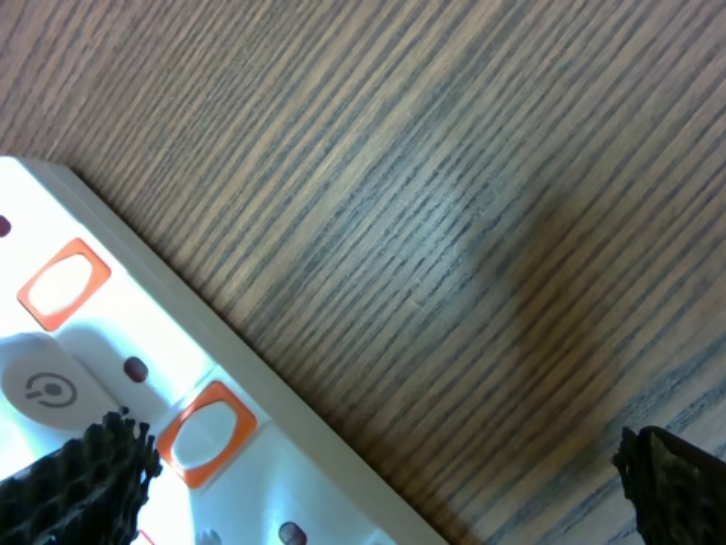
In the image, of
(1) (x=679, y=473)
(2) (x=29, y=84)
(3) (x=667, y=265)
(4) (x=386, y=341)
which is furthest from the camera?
(2) (x=29, y=84)

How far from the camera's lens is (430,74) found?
127 millimetres

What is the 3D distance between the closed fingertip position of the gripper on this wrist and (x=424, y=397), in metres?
0.037

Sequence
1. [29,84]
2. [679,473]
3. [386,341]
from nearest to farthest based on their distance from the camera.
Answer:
[679,473]
[386,341]
[29,84]

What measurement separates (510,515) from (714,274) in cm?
7.8

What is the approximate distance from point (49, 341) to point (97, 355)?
1.3 centimetres

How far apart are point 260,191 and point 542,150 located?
78 mm

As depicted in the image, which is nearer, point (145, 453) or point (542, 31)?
point (145, 453)

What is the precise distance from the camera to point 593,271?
117 mm

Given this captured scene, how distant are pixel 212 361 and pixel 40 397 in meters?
0.036

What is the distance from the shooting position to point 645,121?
113mm

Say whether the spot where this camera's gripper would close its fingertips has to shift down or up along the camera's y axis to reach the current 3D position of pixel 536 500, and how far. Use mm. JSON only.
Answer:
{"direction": "down", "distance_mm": 24}

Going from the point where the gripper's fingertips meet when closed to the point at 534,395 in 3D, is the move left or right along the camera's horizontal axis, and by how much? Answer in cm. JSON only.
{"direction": "right", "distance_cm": 3.7}

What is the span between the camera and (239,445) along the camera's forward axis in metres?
0.120

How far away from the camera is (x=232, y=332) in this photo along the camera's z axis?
142mm

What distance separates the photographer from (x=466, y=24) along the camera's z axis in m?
0.124

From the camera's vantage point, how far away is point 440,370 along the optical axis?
0.128m

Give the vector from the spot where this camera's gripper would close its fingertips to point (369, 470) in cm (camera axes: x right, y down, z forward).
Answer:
(-0.4, 1.8, 3.5)

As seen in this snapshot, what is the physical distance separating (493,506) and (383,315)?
0.057m

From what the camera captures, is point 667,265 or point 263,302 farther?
point 263,302

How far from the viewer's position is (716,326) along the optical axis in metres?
0.110

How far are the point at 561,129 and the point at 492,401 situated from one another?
0.233ft

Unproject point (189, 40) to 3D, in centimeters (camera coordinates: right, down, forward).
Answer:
(-5.1, -6.9, 14.8)

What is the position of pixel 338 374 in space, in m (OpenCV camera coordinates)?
(-0.007, 0.028, 0.137)

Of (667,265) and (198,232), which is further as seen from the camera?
(198,232)

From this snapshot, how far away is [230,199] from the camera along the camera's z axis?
0.477 ft

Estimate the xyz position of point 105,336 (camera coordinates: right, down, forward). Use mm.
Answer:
(-65, 16, 128)
